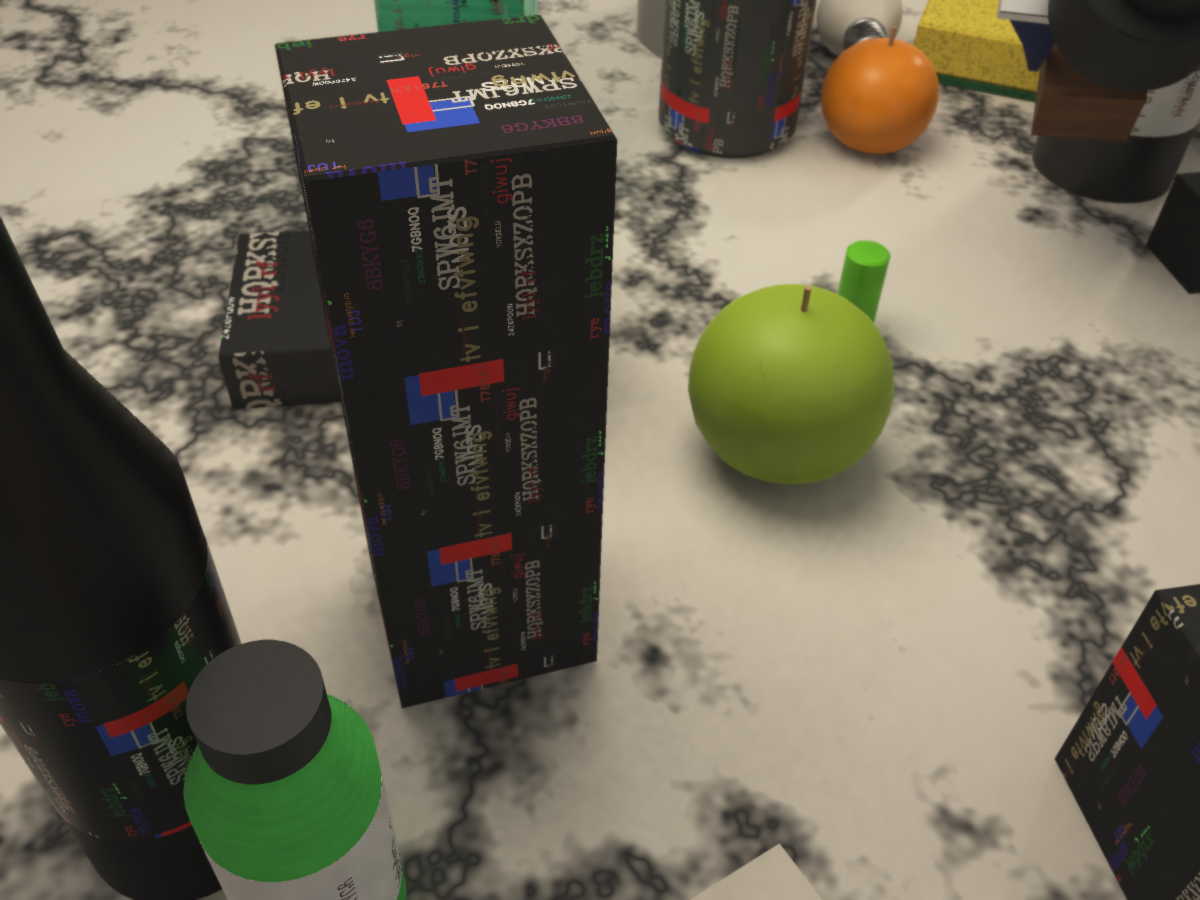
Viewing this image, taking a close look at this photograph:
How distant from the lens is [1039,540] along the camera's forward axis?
43.8 cm

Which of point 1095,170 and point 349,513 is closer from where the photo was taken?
point 349,513

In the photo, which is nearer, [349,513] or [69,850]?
[69,850]

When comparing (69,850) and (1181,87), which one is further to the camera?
(1181,87)

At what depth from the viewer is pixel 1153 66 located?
1.461ft

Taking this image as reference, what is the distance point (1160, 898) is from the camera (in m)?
0.32

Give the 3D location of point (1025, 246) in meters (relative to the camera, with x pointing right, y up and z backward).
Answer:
(0.218, 0.104, -0.579)

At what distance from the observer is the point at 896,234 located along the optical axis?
584 mm

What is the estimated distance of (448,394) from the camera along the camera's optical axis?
0.943 feet

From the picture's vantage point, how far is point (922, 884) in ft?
1.11

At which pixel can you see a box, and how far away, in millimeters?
[465, 333], 276 millimeters

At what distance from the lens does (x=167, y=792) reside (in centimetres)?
29.1

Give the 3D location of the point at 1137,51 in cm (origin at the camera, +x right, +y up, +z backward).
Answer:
(20.8, 15.4, -43.7)

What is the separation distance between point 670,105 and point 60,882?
1.562 ft

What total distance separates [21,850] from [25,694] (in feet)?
0.39

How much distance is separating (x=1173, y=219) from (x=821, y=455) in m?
0.27

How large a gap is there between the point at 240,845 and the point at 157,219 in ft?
1.33

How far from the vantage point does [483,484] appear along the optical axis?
0.31 metres

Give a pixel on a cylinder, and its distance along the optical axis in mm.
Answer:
(864, 275), 493 mm
